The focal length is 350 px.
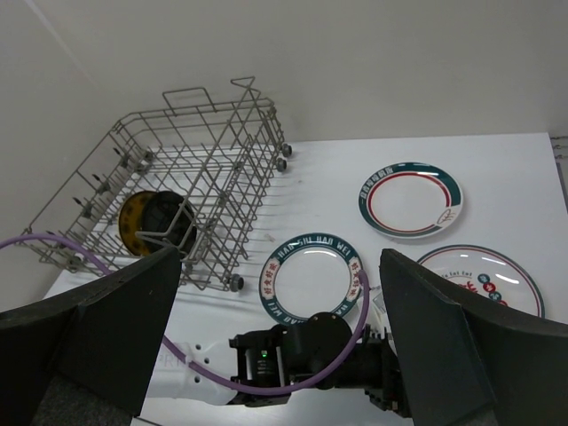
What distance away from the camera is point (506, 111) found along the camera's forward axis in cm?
70.8

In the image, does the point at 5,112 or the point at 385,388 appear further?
the point at 5,112

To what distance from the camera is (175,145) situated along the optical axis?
104.0 centimetres

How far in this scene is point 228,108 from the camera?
0.879 metres

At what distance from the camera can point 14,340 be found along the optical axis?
0.204ft

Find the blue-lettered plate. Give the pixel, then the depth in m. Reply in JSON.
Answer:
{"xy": [311, 275], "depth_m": 0.664}

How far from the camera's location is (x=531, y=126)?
0.723m

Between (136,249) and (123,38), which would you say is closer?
(136,249)

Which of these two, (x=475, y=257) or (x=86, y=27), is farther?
(x=86, y=27)

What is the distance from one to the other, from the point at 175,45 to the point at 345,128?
432mm

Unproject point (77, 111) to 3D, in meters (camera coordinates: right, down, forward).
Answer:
(-0.568, -0.263, 0.914)

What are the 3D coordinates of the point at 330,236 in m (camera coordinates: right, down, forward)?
(0.077, 0.052, 0.692)

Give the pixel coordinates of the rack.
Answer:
(213, 142)

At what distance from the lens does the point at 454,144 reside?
0.774 m

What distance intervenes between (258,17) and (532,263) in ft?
2.171

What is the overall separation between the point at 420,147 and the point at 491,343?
0.792 meters

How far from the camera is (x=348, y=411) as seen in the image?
1.675ft

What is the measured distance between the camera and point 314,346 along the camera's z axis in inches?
14.71

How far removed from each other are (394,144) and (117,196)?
2.480ft
